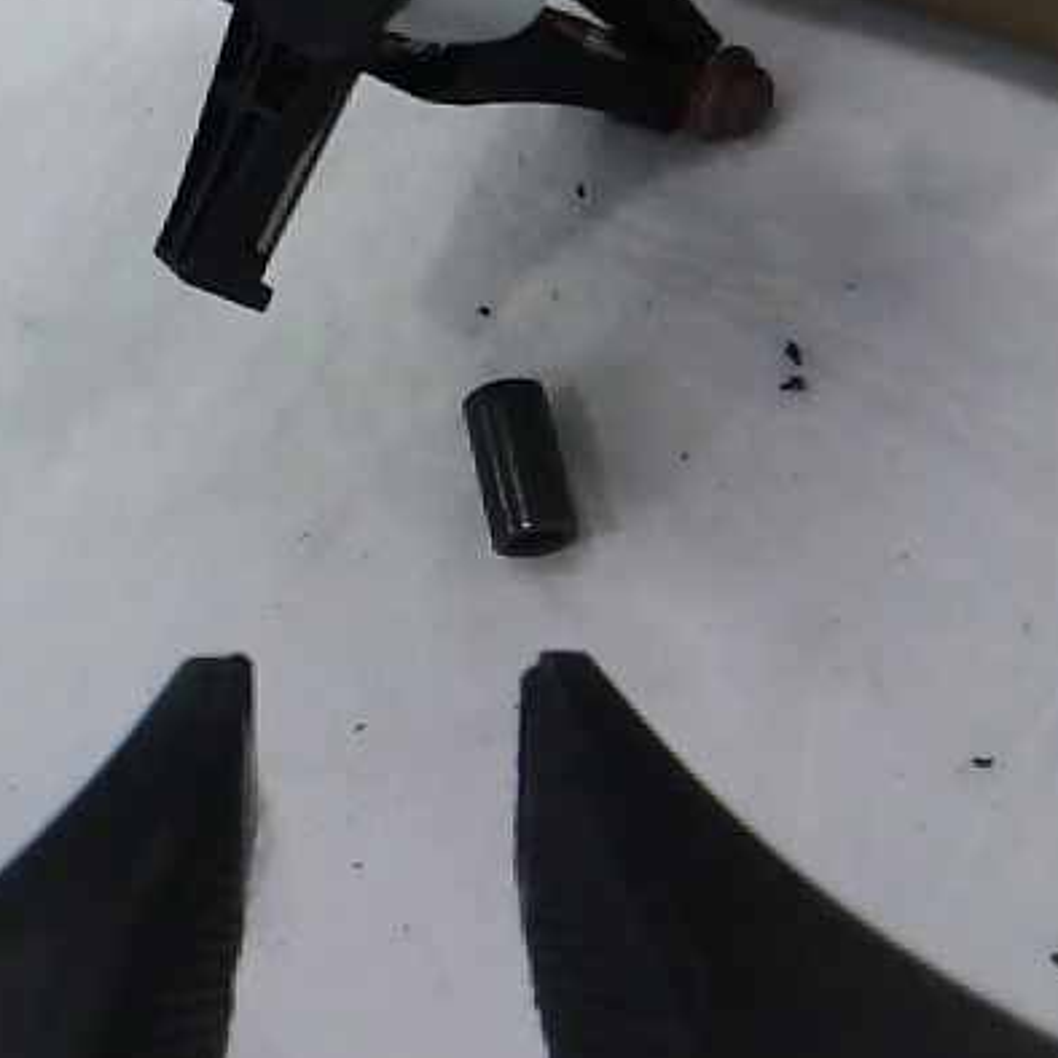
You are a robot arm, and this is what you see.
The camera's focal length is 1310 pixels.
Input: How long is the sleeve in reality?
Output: 1.5 inches
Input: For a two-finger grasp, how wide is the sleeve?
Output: 0.7 inches
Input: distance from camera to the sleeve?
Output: 10.5 inches
